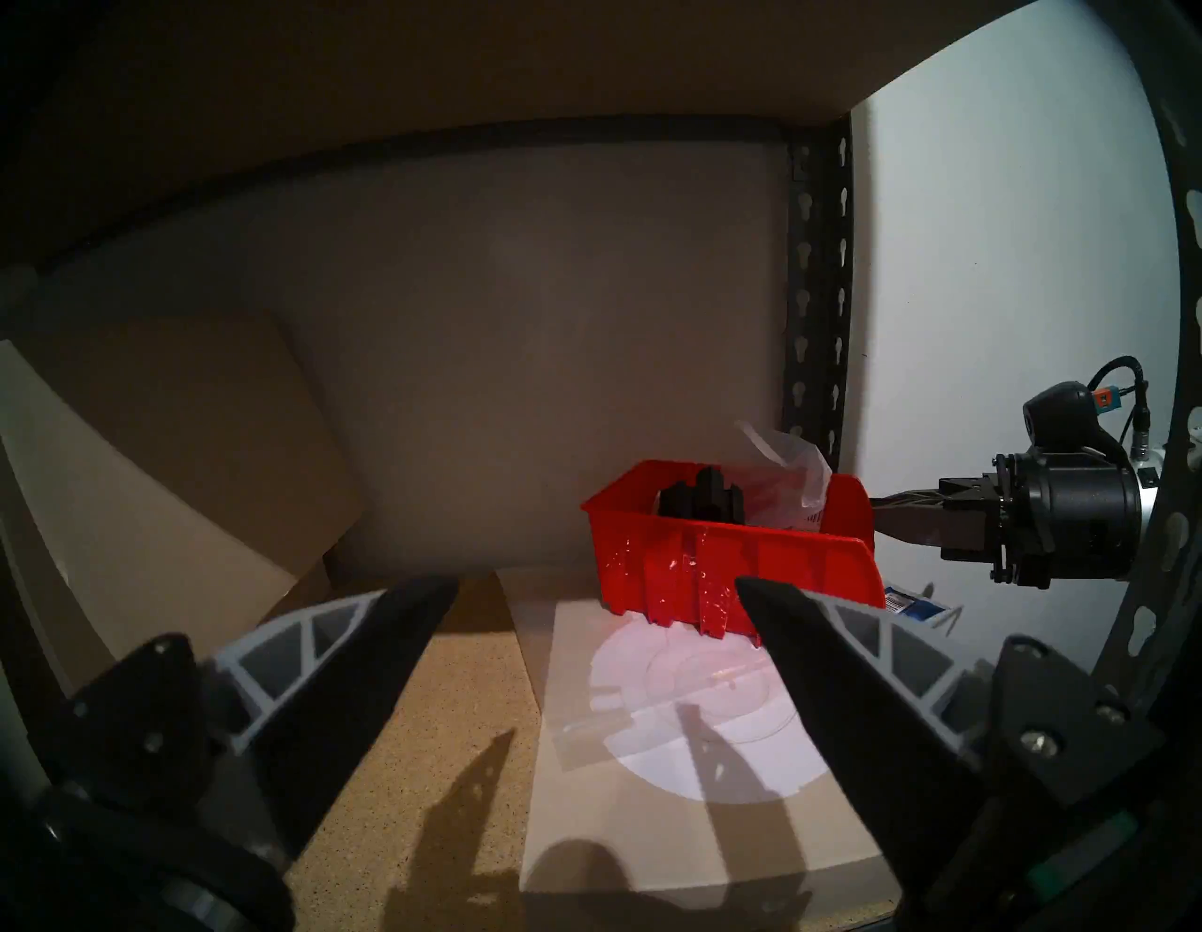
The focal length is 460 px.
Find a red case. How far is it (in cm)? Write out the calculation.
Location: (669, 570)
Opposite edges: (593, 544), (876, 565)
Span in pixels = √((876 − 593)² + (565 − 544)²) = 284 px
True span ≈ 14.5 cm
Depth = focal length × true span / span in pixels = 460 × 14.5 / 284 = 23.5 cm
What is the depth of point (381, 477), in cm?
40.6
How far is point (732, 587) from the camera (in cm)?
23.8
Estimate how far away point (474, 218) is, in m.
0.339
